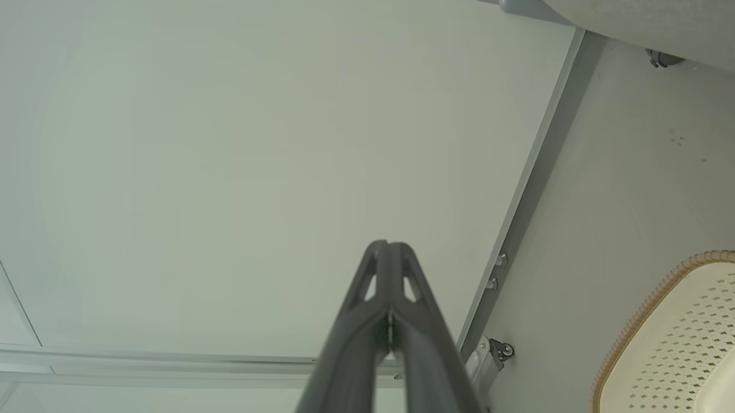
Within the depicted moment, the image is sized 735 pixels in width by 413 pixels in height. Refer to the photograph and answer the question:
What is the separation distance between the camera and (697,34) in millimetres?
227

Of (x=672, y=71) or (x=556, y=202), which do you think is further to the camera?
(x=556, y=202)

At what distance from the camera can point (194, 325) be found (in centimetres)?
99.8

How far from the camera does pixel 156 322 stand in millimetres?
987

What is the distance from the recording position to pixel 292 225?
86.6 cm

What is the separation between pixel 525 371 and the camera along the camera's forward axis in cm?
86.6

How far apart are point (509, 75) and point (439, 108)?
14.4cm

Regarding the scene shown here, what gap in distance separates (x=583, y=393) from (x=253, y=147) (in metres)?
0.790

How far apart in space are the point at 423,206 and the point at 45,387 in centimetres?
104.8

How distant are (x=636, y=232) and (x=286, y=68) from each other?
0.664m

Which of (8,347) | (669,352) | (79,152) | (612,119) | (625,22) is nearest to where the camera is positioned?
(625,22)

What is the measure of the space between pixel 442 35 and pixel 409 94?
0.116 metres

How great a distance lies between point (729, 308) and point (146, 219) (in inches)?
38.90

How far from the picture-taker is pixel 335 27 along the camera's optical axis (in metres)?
0.673

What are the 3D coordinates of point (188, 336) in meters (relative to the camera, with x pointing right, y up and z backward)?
(-0.485, -0.353, -1.017)

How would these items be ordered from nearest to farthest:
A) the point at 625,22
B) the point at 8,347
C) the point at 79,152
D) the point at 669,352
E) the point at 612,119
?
the point at 625,22 → the point at 669,352 → the point at 612,119 → the point at 79,152 → the point at 8,347

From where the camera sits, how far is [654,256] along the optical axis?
560 mm

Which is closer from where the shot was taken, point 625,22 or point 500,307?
point 625,22

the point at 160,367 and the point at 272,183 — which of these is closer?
the point at 272,183

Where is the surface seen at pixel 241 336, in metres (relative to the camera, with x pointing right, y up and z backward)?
(-0.347, -0.357, -1.029)

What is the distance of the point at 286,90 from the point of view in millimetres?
721

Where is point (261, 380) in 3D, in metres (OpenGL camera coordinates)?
(-0.278, -0.459, -0.981)

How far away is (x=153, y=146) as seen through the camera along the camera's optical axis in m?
0.756
